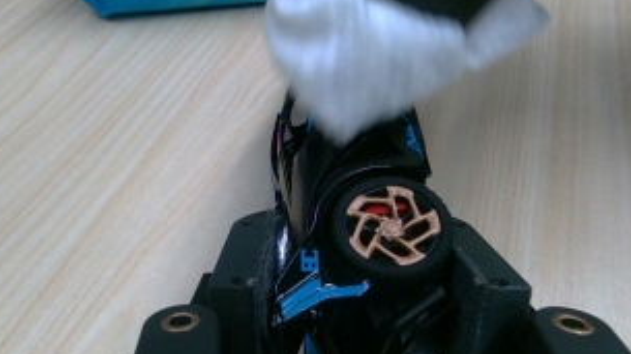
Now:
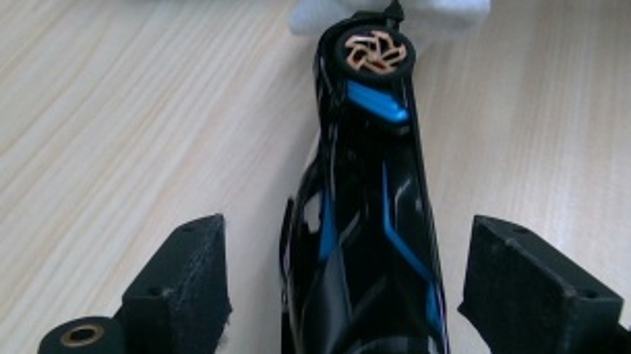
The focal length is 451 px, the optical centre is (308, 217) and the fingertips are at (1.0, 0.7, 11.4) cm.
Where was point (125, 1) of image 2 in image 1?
[83, 25]
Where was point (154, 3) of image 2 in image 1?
[112, 27]
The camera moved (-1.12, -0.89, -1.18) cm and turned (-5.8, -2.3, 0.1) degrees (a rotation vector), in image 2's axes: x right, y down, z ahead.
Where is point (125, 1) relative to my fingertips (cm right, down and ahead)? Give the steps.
In image 1: (83, 25)
Lens distortion: small
Without the rotation = (83, 25) rotated by (5.8, 2.3, -0.1) degrees = (94, -27)
Parallax in x = 94 - 125 = -31 px
Pixels from centre = 94 - 308 = -214 px
Depth = (focal length * move right - pixels from centre * move ahead) / parallax = (451 * (-1.12) - (-214) * (-1.18)) / (-31) = (-505.12 - 252.52) / (-31) = -757.64 / (-31) = 24.4 cm
Right of the camera ~ -10.1 cm
Down from the camera ~ -11.9 cm
Offset = (right, down, depth) - fingertips = (-10.1, -11.9, 24.4) - (1.0, 0.7, 11.4) = (-11.1, -12.6, 13.0) cm
Would closing now pinch that exact spot? no
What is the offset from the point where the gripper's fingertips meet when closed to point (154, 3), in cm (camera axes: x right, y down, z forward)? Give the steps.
In image 1: (112, 27)
Lens distortion: small
Without the rotation = (112, 27) rotated by (5.8, 2.3, -0.1) degrees = (124, -25)
Parallax in x = 124 - 154 = -30 px
Pixels from centre = 124 - 308 = -184 px
Depth = (focal length * move right - pixels from centre * move ahead) / parallax = (451 * (-1.12) - (-184) * (-1.18)) / (-30) = (-505.12 - 217.12) / (-30) = -722.24 / (-30) = 24.1 cm
Right of the camera ~ -8.3 cm
Down from the camera ~ -11.6 cm
Offset = (right, down, depth) - fingertips = (-8.3, -11.6, 24.1) - (1.0, 0.7, 11.4) = (-9.3, -12.3, 12.7) cm
Would closing now pinch that exact spot? no
